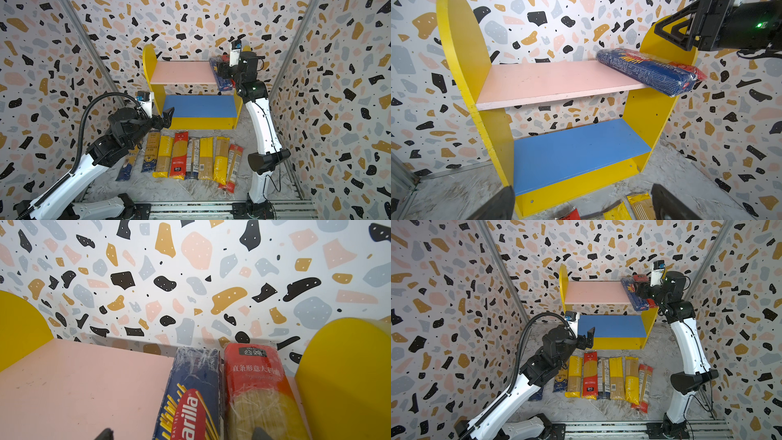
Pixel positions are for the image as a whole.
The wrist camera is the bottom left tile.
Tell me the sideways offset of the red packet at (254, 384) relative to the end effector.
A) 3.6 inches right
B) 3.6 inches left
A
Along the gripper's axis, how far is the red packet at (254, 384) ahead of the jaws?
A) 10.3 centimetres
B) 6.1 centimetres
A
